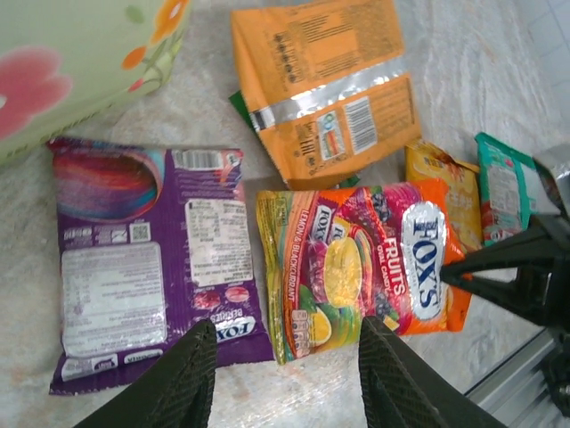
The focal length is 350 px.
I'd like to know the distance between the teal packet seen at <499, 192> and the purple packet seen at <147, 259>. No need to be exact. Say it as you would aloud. Sixteen inches.
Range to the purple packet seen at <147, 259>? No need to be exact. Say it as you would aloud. Nine inches.
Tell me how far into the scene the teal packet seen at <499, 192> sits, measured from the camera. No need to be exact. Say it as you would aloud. Seventeen inches.
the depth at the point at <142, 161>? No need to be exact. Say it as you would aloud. Nine inches.
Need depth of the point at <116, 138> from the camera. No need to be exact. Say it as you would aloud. Ten inches.
